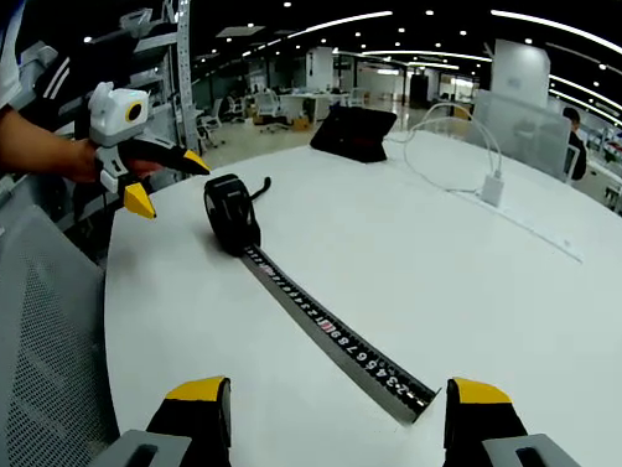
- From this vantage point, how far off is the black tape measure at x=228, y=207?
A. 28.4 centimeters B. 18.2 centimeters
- A
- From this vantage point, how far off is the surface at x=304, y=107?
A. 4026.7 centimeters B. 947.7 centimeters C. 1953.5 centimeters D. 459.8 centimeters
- D
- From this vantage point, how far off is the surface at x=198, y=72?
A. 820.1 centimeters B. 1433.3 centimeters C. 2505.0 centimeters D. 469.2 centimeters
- D
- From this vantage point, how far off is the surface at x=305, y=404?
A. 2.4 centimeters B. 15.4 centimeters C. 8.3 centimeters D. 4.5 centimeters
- B
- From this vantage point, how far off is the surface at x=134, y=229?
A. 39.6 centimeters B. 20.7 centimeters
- A
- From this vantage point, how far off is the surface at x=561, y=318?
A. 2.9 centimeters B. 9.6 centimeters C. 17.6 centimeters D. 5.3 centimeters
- C
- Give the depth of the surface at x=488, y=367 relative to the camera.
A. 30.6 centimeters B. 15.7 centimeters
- B
